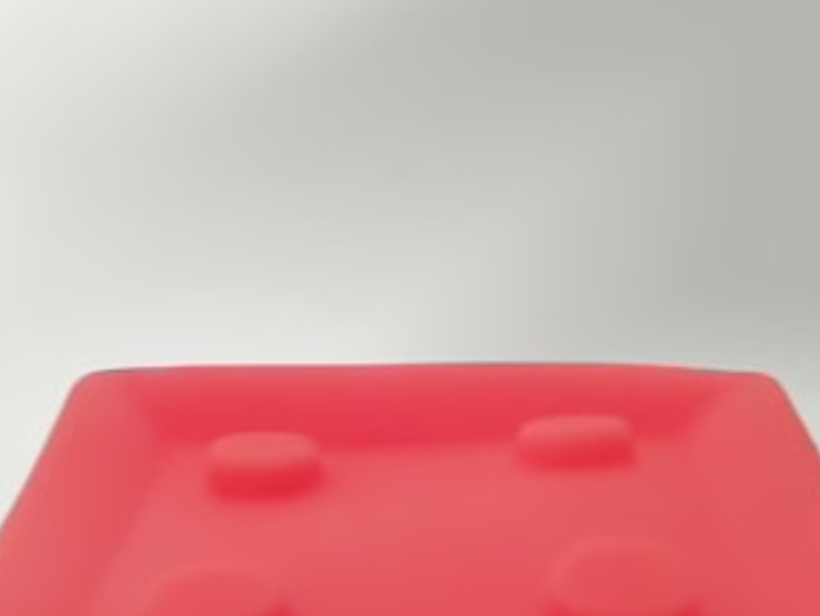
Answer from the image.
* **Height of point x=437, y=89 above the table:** 0cm
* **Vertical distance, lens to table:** 21cm
